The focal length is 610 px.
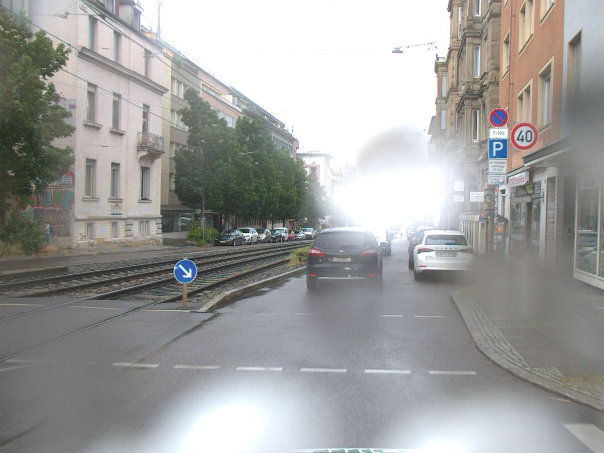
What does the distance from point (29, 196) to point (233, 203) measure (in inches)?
1332

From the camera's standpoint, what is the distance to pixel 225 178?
2209 inches

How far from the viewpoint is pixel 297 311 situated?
1112 centimetres

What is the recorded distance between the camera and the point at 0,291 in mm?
14772

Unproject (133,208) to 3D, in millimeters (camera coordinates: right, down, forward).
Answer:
(-11572, -1151, 42391)

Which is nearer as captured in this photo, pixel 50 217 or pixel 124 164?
pixel 50 217

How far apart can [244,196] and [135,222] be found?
19.6 meters

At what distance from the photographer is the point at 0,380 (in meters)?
6.46

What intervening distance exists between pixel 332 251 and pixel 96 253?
2423 centimetres

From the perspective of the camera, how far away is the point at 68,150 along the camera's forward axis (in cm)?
3053

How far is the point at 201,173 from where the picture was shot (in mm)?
53555

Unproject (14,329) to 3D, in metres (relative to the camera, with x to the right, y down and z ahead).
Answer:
(-4.24, 1.45, 9.20)

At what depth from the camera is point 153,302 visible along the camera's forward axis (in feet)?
44.8

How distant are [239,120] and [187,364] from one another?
64447mm

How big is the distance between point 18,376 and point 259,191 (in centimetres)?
6323

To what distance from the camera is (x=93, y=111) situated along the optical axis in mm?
37701

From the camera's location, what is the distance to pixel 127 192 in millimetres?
41688

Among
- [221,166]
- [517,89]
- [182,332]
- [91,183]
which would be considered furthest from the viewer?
[221,166]

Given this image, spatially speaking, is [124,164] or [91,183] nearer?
[91,183]

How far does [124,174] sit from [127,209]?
2.26 meters

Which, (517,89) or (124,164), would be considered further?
(124,164)

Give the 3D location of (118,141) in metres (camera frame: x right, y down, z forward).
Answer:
(-11.96, -5.30, 40.28)

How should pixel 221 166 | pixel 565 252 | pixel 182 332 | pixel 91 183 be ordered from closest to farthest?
pixel 182 332 < pixel 565 252 < pixel 91 183 < pixel 221 166
